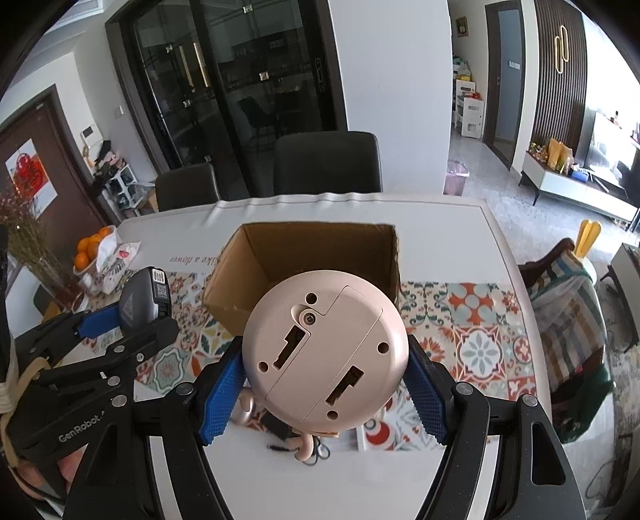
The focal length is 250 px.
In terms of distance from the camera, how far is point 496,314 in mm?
343

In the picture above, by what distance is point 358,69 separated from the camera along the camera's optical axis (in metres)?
0.979

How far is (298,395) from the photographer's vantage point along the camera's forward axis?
86 mm

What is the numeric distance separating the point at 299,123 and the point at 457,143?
7.636 ft

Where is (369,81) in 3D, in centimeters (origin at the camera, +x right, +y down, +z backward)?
(25.1, -93.3, -102.2)

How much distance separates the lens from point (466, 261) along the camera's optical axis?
0.433 m

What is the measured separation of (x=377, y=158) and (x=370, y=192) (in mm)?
115

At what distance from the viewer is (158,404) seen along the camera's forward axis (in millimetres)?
65

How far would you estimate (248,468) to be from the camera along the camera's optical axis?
24.5cm

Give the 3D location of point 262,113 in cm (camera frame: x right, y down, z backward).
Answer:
(-36.6, -94.0, -135.4)

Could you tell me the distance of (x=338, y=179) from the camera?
0.782 metres

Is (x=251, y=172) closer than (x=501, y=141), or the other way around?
(x=251, y=172)

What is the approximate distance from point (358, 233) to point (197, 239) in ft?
1.638

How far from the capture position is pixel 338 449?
25.6 cm

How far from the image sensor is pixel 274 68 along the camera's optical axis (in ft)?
3.664

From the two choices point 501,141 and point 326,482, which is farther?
point 501,141

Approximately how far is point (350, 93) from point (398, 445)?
4.640 feet

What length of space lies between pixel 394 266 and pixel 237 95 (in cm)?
157.6

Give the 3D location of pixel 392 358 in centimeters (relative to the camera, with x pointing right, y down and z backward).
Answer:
(2.8, 3.8, -8.6)

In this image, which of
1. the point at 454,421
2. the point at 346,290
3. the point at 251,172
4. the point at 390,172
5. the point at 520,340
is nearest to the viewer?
the point at 454,421

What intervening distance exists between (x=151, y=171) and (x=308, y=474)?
88.38 inches

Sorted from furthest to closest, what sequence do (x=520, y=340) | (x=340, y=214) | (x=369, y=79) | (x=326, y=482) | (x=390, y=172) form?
(x=390, y=172), (x=369, y=79), (x=340, y=214), (x=520, y=340), (x=326, y=482)

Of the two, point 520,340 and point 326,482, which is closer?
point 326,482
